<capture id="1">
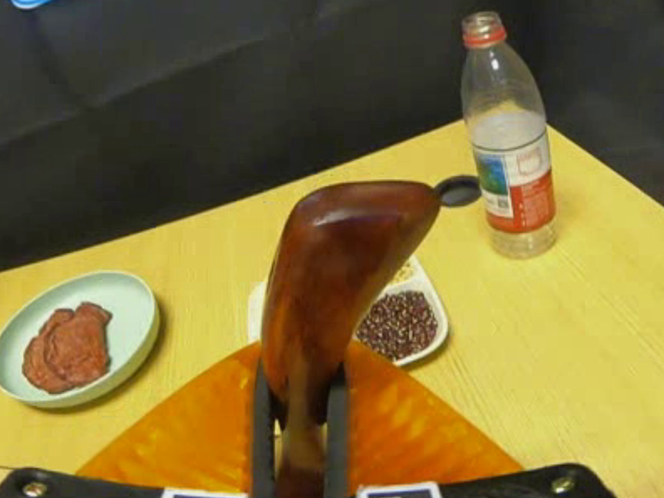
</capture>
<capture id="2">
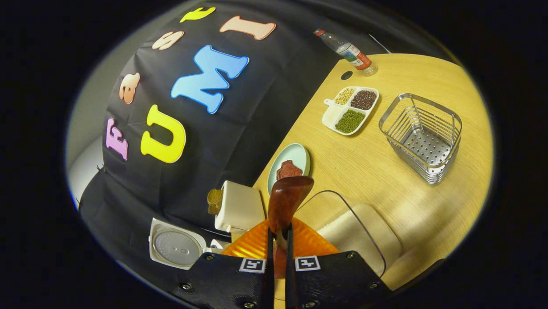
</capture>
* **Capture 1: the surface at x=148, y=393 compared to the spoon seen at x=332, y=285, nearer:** spoon seen at x=332, y=285
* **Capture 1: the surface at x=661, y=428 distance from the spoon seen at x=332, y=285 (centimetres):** 30
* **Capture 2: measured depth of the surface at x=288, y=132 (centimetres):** 73
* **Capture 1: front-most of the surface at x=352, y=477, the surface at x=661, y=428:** surface at x=352, y=477
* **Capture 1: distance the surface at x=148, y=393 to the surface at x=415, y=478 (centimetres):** 41
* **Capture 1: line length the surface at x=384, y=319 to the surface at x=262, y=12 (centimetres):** 47
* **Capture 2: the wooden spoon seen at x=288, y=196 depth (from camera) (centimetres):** 9
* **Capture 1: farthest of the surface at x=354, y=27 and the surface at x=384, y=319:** surface at x=354, y=27
